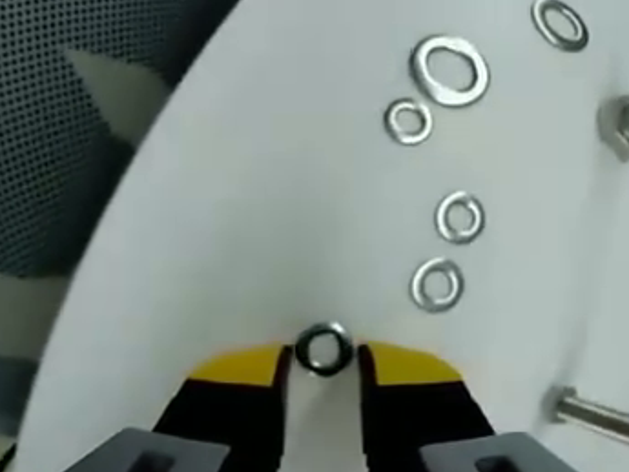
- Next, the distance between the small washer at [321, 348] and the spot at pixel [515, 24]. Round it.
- About 17 cm apart.
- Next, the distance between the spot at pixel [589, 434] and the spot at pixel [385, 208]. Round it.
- About 14 cm apart.
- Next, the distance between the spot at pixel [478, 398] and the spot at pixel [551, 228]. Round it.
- About 7 cm apart.
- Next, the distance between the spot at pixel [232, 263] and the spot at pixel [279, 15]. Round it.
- About 11 cm apart.
